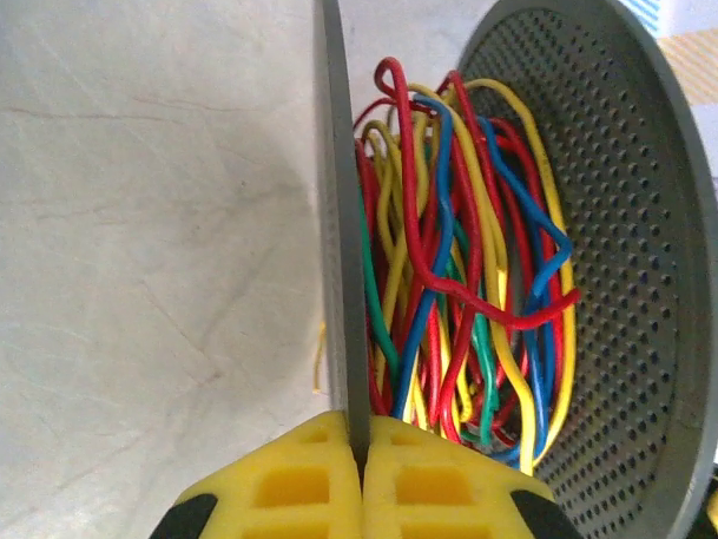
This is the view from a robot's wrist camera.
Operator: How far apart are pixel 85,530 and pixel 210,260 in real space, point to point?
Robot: 109 millimetres
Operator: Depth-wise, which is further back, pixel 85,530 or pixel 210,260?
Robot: Pixel 210,260
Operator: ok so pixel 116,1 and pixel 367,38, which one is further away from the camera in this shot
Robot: Pixel 367,38
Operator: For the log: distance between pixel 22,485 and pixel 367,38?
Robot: 294 millimetres
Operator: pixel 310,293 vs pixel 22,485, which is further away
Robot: Pixel 310,293
